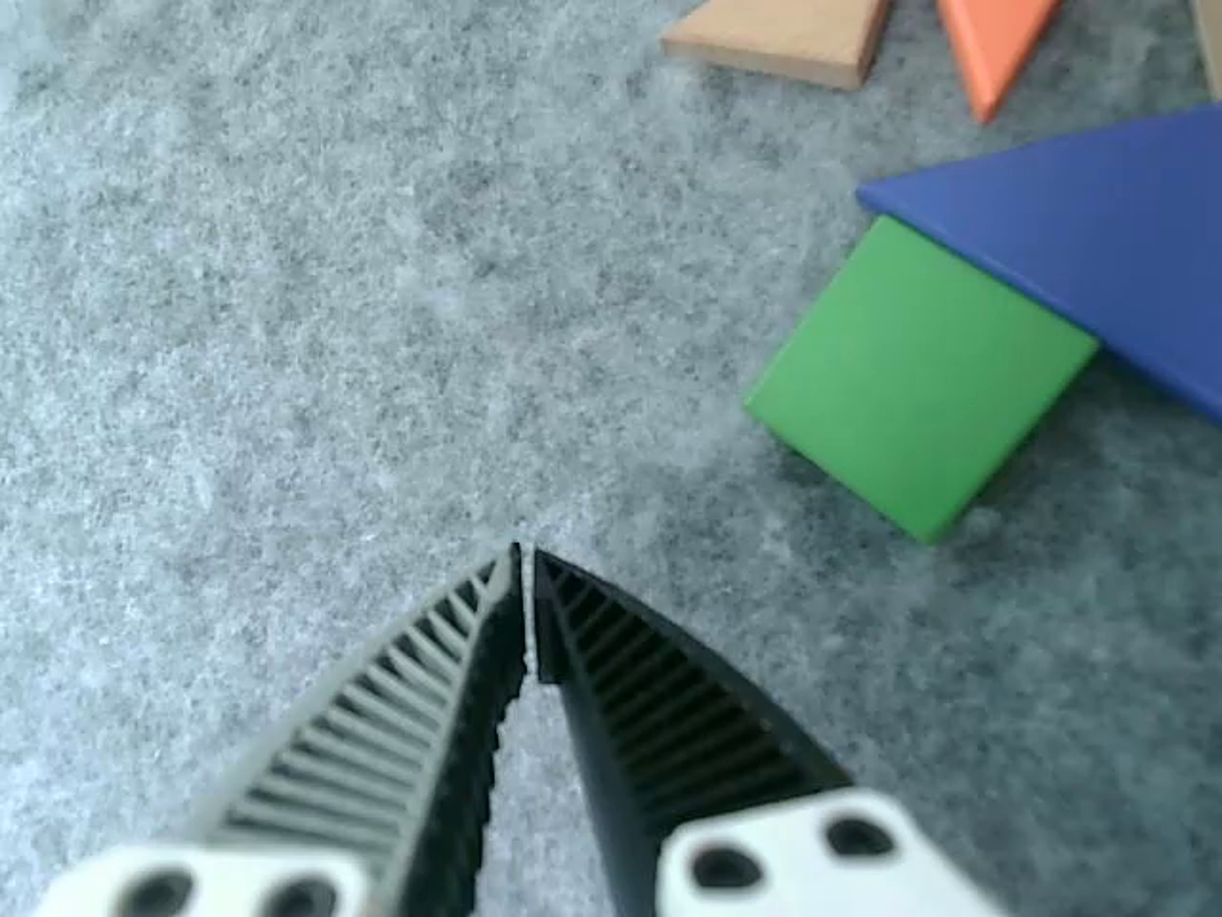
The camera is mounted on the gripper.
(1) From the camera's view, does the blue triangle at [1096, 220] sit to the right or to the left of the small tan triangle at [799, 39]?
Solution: right
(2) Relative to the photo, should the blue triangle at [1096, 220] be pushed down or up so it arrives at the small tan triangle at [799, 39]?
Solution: up
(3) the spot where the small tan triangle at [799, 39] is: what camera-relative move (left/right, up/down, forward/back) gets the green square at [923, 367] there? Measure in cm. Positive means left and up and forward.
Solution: [+1.5, +5.3, +1.3]
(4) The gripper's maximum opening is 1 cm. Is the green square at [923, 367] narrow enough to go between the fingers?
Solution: No
